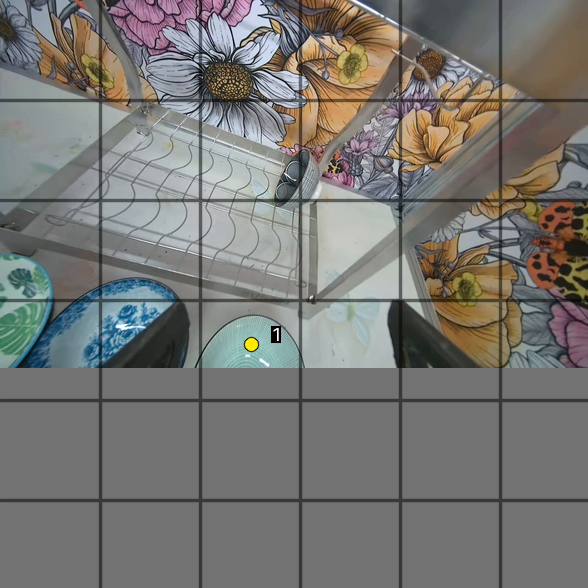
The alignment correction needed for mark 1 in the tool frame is 2 inches left and 6 inches down.
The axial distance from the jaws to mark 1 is 3 inches.
